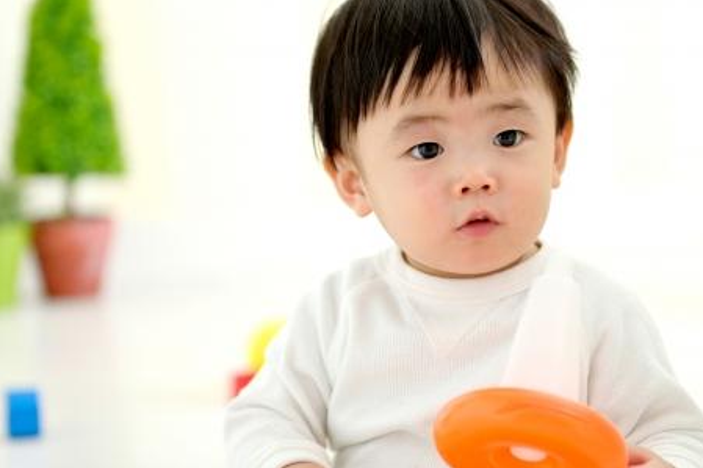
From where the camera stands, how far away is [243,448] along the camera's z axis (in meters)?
1.13

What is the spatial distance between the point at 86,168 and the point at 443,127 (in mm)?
2859

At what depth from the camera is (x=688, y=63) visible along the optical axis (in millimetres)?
4598

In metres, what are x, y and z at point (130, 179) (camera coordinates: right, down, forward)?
(-0.71, -0.18, 4.26)

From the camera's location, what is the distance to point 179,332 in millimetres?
3188

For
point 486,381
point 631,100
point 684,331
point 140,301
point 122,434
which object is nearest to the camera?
point 486,381

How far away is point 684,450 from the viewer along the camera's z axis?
1.04 metres

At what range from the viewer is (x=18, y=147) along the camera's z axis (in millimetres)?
3809

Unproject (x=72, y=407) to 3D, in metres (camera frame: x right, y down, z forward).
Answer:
(-0.49, 0.31, 2.33)

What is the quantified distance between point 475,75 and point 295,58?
332 cm

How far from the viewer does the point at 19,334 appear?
3.26 m

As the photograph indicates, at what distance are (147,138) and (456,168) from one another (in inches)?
129

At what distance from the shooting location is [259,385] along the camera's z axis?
1.18 metres

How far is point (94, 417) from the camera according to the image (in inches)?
88.5

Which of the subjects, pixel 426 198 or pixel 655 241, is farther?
pixel 655 241

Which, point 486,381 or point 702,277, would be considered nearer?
point 486,381

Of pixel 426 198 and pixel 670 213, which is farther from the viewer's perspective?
pixel 670 213

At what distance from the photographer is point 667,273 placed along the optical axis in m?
3.93

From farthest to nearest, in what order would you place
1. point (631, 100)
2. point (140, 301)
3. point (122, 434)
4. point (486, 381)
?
1. point (631, 100)
2. point (140, 301)
3. point (122, 434)
4. point (486, 381)

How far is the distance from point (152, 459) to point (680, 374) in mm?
1020

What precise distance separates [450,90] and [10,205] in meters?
2.88

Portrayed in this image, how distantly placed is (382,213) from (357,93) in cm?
11

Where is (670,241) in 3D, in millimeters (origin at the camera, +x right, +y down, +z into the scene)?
(1120, 27, 4613)
